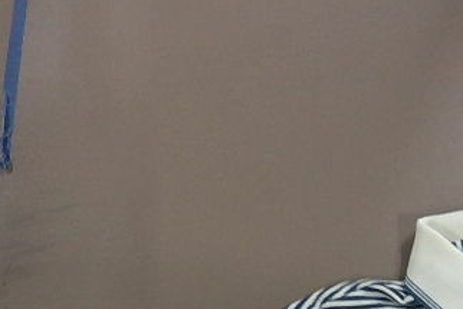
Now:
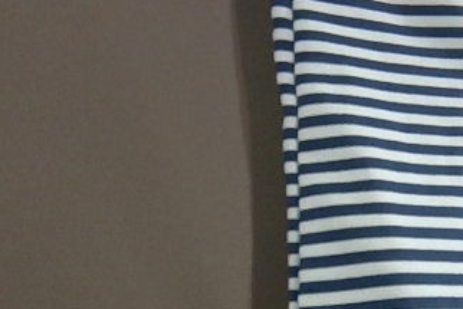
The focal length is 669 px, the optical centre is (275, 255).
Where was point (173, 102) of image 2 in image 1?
out of view
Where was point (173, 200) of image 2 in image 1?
out of view
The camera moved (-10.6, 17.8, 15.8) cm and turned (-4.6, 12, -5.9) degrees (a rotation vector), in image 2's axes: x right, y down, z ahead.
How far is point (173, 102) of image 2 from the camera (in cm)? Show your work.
Match in image 1: out of view, so can't triangulate
Estimated depth ≈ 19.5 cm
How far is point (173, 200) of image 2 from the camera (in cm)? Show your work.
Match in image 1: out of view, so can't triangulate
Estimated depth ≈ 18.8 cm
